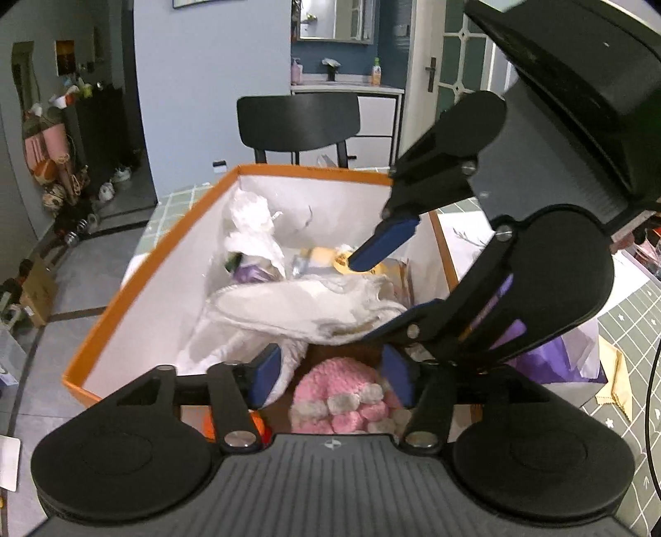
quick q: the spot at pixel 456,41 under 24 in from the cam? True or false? false
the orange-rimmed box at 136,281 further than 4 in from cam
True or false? true
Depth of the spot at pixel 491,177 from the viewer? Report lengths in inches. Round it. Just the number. 5
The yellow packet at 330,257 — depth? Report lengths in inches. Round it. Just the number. 14
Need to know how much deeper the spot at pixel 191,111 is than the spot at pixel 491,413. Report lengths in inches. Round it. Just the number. 55
